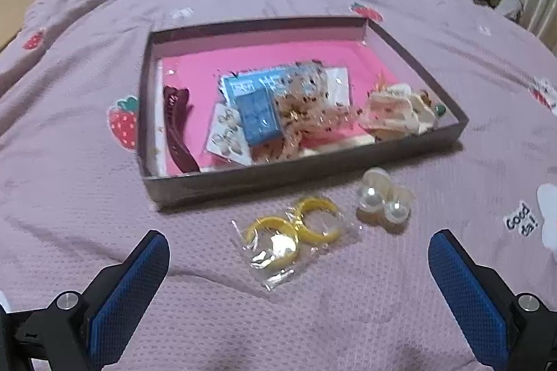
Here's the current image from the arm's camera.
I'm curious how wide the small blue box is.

2.9 centimeters

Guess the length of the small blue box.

4.4 centimeters

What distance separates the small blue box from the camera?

25.5 centimeters

